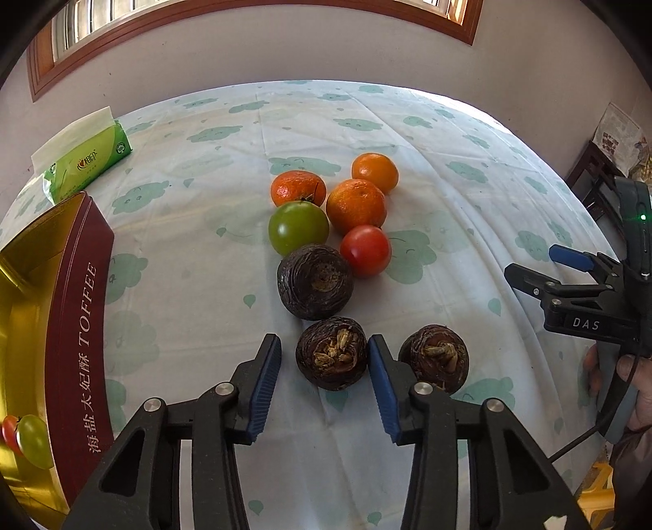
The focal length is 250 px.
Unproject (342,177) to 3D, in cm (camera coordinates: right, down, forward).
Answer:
(1.6, -9.0, 21.4)

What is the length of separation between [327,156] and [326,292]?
0.555 feet

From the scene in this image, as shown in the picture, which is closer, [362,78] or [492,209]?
[492,209]

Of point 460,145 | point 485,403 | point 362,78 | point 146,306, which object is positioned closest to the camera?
point 485,403

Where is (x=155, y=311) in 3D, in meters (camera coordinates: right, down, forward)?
(-0.106, 0.021, 0.130)

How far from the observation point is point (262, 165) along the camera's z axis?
0.217m

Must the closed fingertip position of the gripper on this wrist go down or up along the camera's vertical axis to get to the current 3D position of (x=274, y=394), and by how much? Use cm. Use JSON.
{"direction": "down", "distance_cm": 2.3}

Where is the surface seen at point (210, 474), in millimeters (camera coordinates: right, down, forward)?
(-27, 47, 42)

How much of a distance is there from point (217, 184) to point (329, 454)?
21.7cm

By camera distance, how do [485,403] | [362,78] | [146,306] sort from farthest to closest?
[362,78] → [146,306] → [485,403]

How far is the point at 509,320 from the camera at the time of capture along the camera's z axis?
14.8 centimetres

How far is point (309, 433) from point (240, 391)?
0.050m

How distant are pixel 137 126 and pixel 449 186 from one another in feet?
1.636

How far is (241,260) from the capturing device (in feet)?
0.512

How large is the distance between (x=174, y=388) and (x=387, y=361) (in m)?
0.110

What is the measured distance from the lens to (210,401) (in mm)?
68

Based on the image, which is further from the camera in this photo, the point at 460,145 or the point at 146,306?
the point at 460,145

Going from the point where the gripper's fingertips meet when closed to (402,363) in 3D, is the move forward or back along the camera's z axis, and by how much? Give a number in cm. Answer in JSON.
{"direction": "back", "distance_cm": 3.7}

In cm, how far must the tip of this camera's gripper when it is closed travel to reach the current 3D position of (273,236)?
6.6

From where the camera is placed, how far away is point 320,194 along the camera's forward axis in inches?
6.55

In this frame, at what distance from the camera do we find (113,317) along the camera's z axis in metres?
0.122

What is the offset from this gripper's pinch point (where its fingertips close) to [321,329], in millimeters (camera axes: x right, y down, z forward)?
(-1, -10, -13)

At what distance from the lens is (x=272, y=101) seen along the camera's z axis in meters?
0.328

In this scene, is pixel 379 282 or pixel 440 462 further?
pixel 379 282

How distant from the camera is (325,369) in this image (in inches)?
4.21

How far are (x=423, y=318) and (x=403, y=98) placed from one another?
498 millimetres

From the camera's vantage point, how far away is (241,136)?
250 mm
